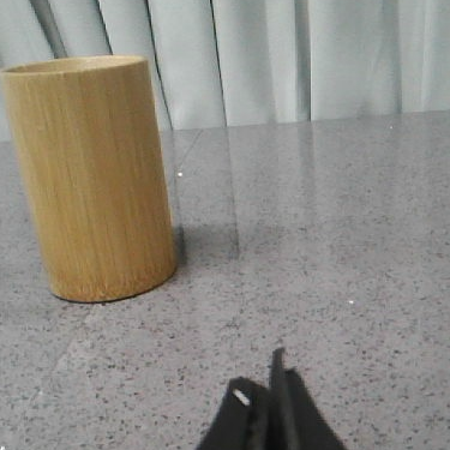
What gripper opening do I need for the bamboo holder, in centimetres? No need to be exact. 7cm
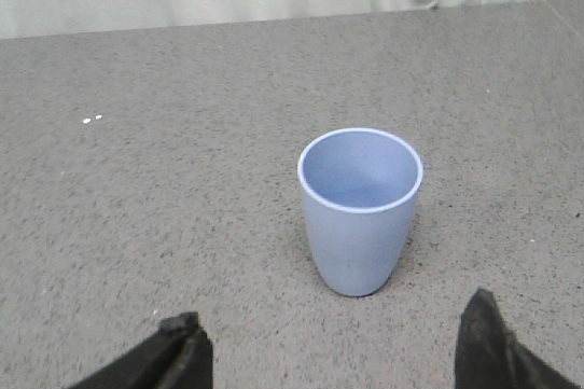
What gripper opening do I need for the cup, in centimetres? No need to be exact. 7cm
